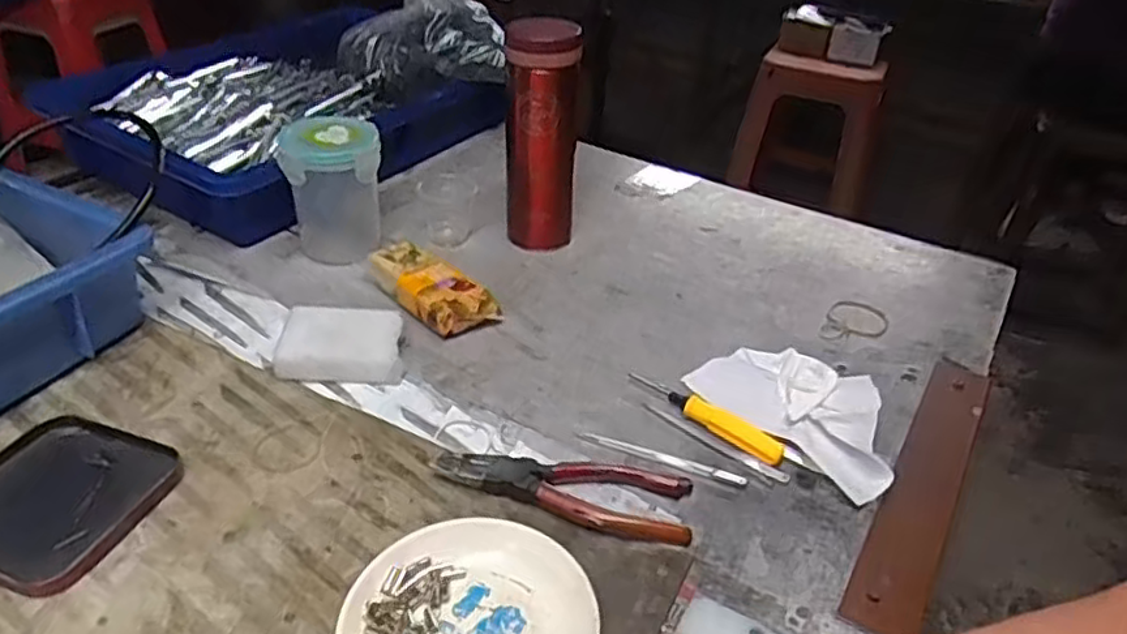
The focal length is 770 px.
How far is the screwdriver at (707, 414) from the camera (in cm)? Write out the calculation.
Opposite edges: (633, 374), (784, 460)
Actual size across the line of sight: about 11.6 cm
Size in the image = sqrt((784 - 633)^2 + (460 - 374)^2) = 174 px
Depth = focal length * actual size / size in the image = 770 * 11.6 / 174 = 51.3 cm
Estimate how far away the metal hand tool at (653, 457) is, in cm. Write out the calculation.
Opposite edges: (578, 434), (747, 484)
Actual size across the line of sight: about 11.1 cm
Size in the image = sqrt((747 - 578)^2 + (484 - 434)^2) = 176 px
Depth = focal length * actual size / size in the image = 770 * 11.1 / 176 = 48.6 cm
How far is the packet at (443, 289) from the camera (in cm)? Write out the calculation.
Opposite edges: (380, 247), (490, 323)
Actual size across the line of sight: about 10.6 cm
Size in the image = sqrt((490 - 380)^2 + (323 - 247)^2) = 134 px
Depth = focal length * actual size / size in the image = 770 * 10.6 / 134 = 60.9 cm
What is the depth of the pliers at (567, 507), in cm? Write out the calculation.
Opposite edges: (440, 476), (686, 526)
Actual size across the line of sight: about 14.7 cm
Size in the image = sqrt((686 - 440)^2 + (526 - 476)^2) = 251 px
Depth = focal length * actual size / size in the image = 770 * 14.7 / 251 = 45.1 cm
